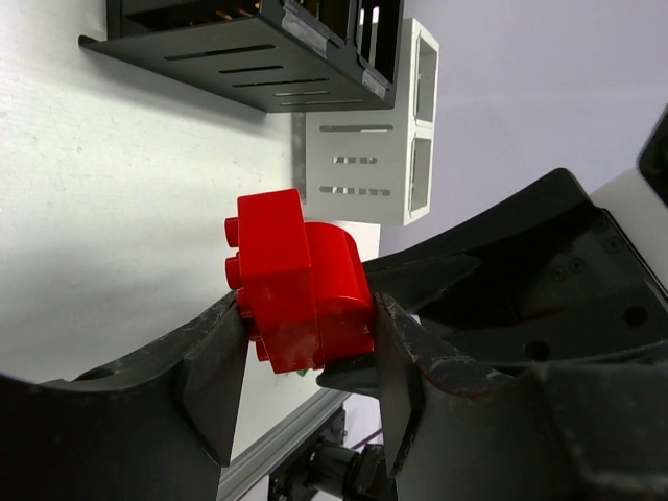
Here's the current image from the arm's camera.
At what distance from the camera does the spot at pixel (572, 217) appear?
16.7 centimeters.

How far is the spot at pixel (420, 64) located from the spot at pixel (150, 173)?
31.7 centimeters.

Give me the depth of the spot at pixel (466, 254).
17.4 centimeters.

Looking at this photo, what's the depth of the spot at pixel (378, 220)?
41.7 centimeters.

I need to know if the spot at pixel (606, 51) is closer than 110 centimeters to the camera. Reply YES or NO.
YES.

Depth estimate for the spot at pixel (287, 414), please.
50.9 centimeters.

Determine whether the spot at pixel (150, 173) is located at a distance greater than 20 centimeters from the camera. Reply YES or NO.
YES.

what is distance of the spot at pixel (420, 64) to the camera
44.8 centimeters.

